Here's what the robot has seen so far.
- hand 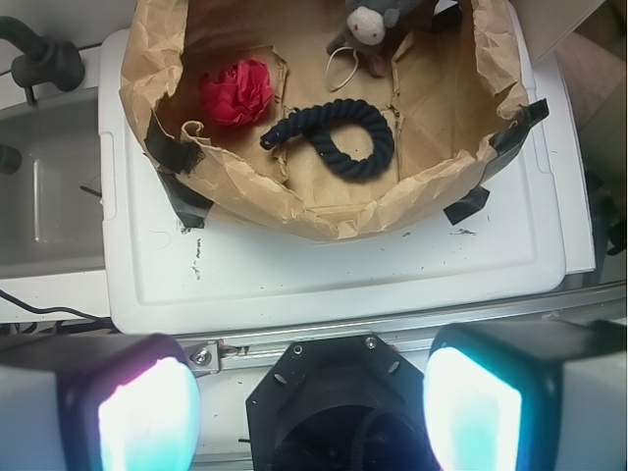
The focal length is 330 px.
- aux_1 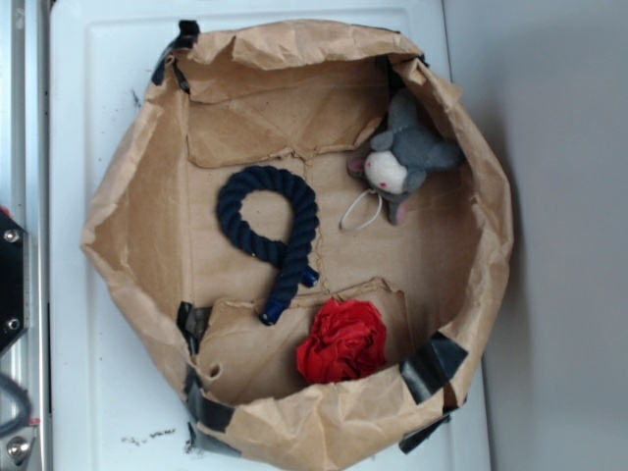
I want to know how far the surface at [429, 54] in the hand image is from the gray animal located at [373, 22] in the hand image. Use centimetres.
around 7.8 centimeters
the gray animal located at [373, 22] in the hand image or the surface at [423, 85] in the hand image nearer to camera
the gray animal located at [373, 22] in the hand image
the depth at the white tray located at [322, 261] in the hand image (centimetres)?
around 27.8 centimeters
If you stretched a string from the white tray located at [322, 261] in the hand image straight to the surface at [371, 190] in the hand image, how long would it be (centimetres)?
around 7.5 centimeters
